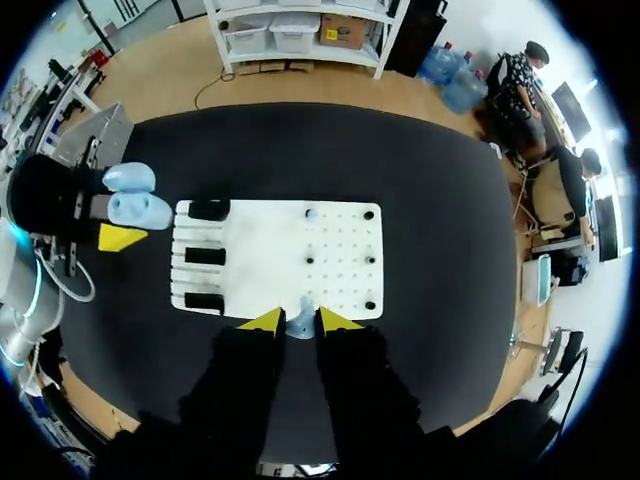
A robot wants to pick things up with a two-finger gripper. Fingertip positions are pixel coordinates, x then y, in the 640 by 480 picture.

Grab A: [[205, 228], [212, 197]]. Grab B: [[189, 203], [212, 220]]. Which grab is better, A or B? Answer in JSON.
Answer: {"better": "A", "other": "finger_hits_object"}

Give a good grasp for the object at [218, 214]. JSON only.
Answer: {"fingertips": [[211, 230], [215, 196]]}

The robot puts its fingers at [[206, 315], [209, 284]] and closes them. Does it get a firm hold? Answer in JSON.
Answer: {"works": true}

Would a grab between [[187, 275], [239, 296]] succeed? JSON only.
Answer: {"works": false, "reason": "slips"}

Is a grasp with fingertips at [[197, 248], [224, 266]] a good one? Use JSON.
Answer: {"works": false, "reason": "too_narrow"}

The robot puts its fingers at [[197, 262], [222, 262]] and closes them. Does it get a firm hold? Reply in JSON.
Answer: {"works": false, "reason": "too_narrow"}

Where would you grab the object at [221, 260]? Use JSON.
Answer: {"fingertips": [[209, 272], [210, 241]]}

